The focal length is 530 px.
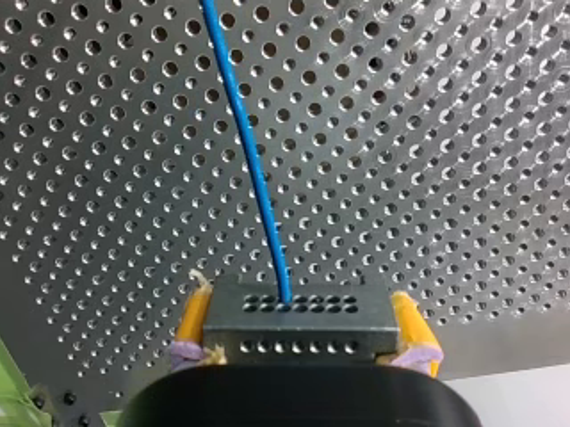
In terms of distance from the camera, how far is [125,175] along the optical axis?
359 mm

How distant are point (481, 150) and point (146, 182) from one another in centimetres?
22.1

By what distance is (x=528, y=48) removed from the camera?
1.047 ft

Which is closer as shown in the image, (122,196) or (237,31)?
(237,31)

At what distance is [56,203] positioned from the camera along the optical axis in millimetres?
370

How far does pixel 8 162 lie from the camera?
0.359m

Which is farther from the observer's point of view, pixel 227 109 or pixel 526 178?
pixel 526 178

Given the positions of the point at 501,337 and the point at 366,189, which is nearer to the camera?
the point at 366,189

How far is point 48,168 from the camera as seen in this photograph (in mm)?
356

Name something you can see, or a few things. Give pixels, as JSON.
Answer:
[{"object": "blue cable", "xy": [255, 178]}, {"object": "connector", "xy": [301, 330]}]

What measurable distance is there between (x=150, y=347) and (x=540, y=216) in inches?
12.38

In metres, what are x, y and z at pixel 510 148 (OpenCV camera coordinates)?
(0.146, -0.042, 0.348)

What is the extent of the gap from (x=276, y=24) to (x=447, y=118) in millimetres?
122

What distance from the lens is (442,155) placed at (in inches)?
13.81

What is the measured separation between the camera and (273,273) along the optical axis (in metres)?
0.400

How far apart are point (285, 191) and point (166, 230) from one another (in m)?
0.090

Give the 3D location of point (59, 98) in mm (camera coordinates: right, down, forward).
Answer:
(-137, -70, 333)

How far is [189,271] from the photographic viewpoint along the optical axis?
39.7cm
